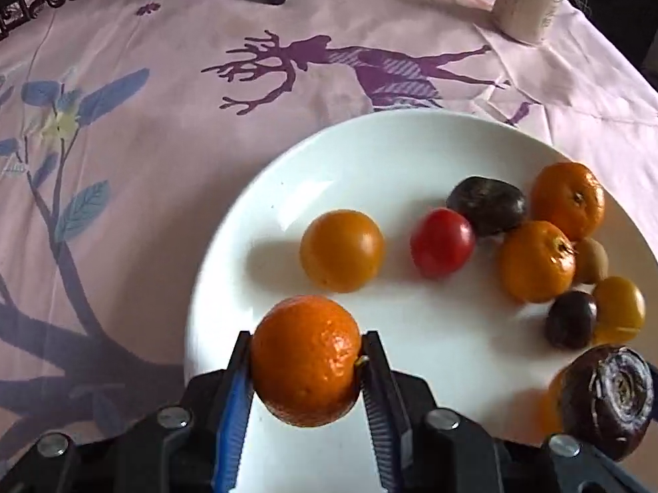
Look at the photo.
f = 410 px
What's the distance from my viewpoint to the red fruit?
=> The camera is 7.0 inches from the red fruit.
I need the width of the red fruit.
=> Maybe 1.3 inches.
